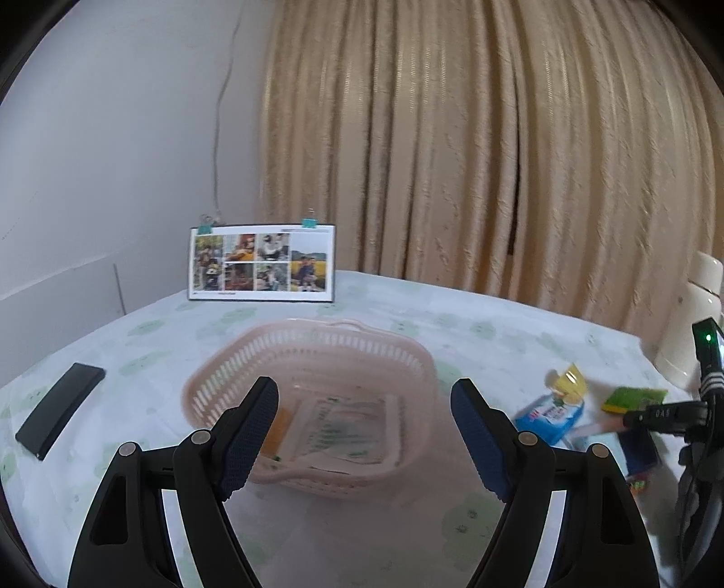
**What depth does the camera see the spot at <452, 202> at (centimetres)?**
88.4 centimetres

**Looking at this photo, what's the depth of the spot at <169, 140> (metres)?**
0.665 metres

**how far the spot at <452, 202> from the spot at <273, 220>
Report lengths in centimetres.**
75.0 centimetres

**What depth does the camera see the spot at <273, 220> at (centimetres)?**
114.3 centimetres

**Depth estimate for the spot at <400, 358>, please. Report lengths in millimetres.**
243 millimetres

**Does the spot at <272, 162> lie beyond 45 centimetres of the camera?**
Yes

